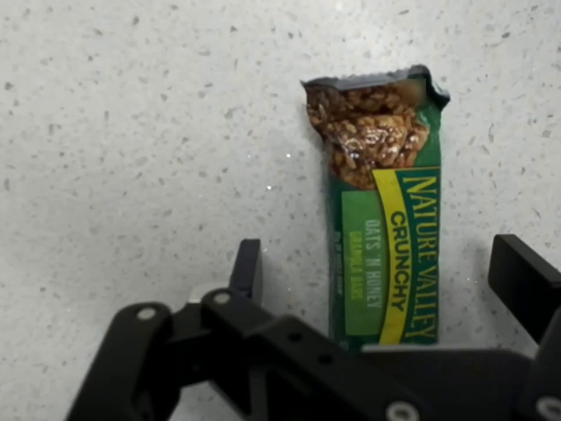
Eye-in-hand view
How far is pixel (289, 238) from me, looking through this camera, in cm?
17cm
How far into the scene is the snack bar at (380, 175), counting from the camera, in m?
0.15m
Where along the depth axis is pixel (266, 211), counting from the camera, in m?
0.17m
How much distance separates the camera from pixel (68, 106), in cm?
16cm
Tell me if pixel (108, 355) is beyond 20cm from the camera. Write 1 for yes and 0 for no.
0
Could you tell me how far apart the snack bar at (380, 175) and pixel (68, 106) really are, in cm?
12cm
